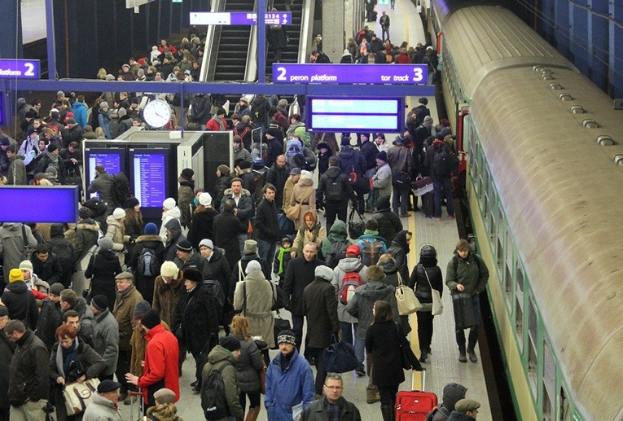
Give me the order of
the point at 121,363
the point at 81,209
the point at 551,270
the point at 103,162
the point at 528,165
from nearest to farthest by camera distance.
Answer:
the point at 551,270
the point at 528,165
the point at 121,363
the point at 81,209
the point at 103,162

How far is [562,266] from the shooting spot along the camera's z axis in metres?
7.40

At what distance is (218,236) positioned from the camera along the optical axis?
605 inches

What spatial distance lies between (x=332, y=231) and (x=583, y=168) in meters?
5.66

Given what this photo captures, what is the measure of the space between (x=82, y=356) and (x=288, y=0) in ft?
95.6

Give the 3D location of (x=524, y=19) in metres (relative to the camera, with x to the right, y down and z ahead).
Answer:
(5.17, -4.62, 30.11)

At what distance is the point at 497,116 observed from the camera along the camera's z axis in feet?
42.6

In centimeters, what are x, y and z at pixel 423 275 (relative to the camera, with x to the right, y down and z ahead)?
(117, 69, 1306)

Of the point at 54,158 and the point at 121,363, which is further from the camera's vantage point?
the point at 54,158

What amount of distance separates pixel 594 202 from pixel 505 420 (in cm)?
497

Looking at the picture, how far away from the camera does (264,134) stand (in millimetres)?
25359

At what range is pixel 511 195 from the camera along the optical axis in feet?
34.3

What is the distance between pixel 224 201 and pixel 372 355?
16.6 ft

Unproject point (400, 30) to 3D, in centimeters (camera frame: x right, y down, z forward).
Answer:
(431, -874, 6028)

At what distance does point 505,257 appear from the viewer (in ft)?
37.4

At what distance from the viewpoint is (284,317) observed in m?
15.3

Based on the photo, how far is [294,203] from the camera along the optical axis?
1731 cm

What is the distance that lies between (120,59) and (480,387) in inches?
1275

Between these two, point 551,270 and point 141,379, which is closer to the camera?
point 551,270

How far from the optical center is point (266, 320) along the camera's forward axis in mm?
12383

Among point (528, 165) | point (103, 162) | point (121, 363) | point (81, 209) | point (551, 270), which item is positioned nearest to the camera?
point (551, 270)

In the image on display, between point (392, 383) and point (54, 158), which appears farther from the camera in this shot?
point (54, 158)

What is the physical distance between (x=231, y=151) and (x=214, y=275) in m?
6.96
